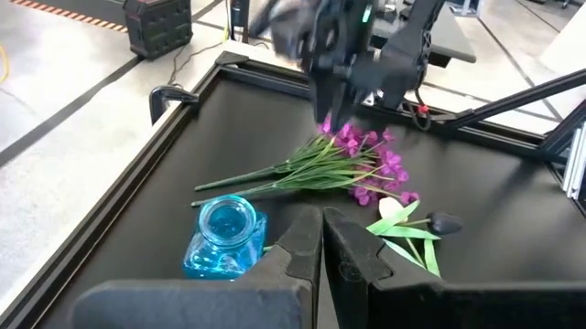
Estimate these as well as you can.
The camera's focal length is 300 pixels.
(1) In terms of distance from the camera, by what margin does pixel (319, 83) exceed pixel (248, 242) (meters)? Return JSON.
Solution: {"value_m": 0.109}
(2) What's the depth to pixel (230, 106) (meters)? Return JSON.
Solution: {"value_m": 0.559}
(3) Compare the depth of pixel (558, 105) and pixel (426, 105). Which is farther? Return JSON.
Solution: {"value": "pixel (558, 105)"}
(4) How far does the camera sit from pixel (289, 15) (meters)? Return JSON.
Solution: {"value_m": 0.281}
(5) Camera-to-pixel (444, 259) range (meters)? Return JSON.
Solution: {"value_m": 0.406}
